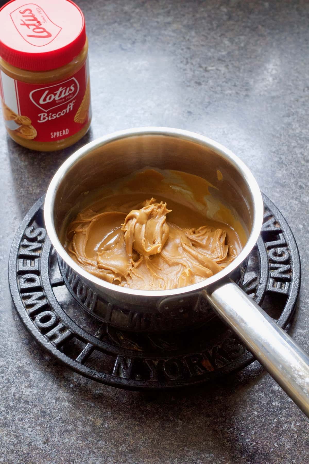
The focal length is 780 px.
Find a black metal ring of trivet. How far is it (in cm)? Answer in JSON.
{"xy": [147, 348], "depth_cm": 60.5}
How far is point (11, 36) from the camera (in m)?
0.645
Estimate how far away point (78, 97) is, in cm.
69.0
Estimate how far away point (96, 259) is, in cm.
62.7
